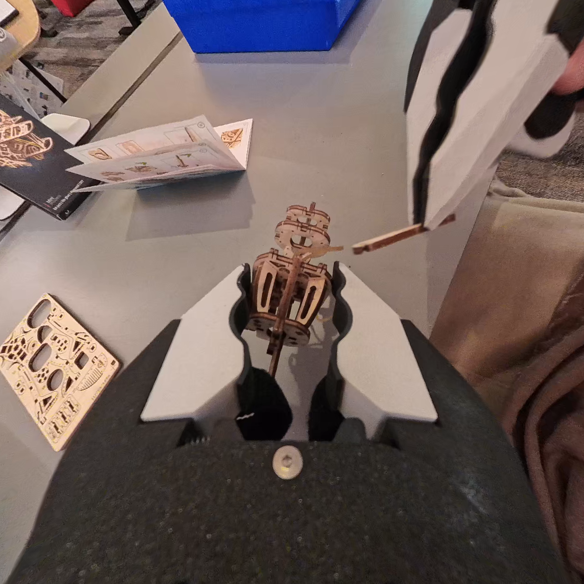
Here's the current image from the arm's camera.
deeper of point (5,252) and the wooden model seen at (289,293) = Point (5,252).
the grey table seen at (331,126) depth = 29.2 centimeters.
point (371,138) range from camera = 27.0 centimeters.
